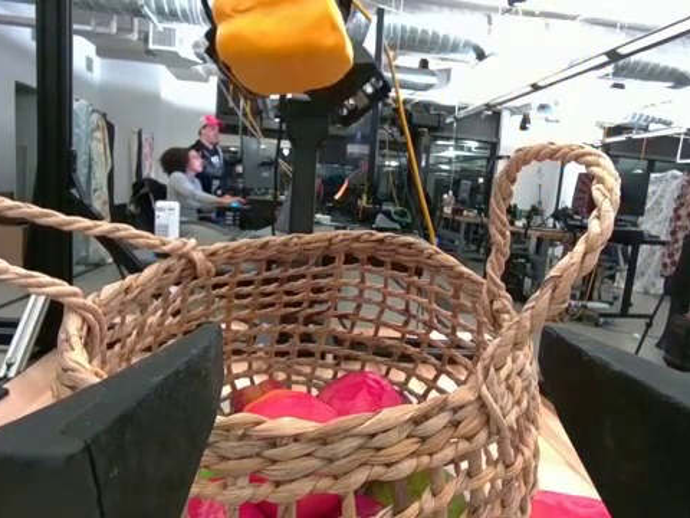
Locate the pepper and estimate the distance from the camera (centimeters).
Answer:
[279,39], 30.1 centimeters

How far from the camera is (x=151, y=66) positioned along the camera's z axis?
5444mm

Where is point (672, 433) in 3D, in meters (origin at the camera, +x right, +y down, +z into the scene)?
(0.049, 0.026, 0.068)

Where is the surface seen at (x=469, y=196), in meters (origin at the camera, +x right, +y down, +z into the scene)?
(1.570, -0.787, 5.889)

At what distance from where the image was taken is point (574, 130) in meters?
5.56

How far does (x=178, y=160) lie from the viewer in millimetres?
4069

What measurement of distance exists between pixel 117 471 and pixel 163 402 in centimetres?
1.3

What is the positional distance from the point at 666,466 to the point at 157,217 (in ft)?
11.85

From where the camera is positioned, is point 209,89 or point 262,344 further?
point 209,89

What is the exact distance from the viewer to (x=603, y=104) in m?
5.49

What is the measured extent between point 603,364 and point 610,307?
5.35 meters

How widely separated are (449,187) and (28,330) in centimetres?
562.5

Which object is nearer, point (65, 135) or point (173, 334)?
point (173, 334)

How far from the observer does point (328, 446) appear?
15.0 cm

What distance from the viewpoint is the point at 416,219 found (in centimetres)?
152.7

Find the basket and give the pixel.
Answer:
(321, 331)

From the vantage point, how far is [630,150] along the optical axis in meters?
5.53

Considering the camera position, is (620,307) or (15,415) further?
(620,307)

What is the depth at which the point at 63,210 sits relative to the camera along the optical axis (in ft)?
2.20
